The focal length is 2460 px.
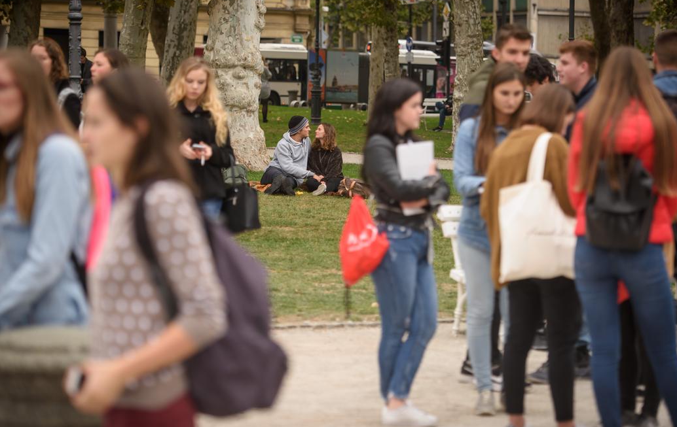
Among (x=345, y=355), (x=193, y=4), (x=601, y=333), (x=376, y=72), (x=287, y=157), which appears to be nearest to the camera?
(x=601, y=333)

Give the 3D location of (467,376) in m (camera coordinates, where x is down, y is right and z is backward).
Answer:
(0.98, 0.78, -14.77)

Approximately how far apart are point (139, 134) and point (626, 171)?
14.3 ft

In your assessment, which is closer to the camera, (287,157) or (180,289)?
(180,289)

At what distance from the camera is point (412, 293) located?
12.6 meters

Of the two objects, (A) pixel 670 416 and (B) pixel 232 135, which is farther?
(B) pixel 232 135

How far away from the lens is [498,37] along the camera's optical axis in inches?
581

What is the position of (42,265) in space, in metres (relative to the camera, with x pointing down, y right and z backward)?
(0.16, -0.89, -7.40)

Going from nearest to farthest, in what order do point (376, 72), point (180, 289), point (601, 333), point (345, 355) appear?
point (180, 289), point (601, 333), point (345, 355), point (376, 72)

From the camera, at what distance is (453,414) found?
13143 mm

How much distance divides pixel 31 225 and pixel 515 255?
416 cm

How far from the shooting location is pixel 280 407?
13253mm

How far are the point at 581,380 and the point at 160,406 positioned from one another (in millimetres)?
8698

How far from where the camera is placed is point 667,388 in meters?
11.0

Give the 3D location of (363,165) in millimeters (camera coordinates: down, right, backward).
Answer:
(-251, 127, -12734)

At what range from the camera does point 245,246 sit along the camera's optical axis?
25.8 metres

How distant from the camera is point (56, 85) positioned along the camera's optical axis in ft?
51.4

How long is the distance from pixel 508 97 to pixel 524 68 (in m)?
1.64

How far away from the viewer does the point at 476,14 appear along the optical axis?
2007 inches

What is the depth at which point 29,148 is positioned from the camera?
7742mm

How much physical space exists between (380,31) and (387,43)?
7.40 ft

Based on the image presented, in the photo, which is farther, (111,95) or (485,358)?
(485,358)

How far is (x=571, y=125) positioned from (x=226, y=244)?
755 cm
